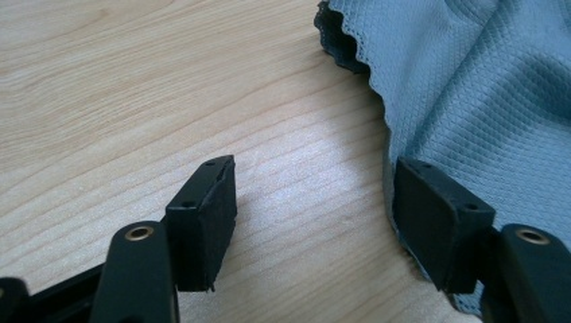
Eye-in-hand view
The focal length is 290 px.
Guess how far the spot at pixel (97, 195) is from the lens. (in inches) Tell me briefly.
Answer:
The camera is 4.4 inches from the spot at pixel (97, 195).
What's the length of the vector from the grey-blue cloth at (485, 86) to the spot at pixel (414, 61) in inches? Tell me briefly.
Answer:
Around 1.1 inches.
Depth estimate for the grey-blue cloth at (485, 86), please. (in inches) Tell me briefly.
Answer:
4.0 inches, roughly.
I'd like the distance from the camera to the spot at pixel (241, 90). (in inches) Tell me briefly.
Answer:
5.5 inches or so.
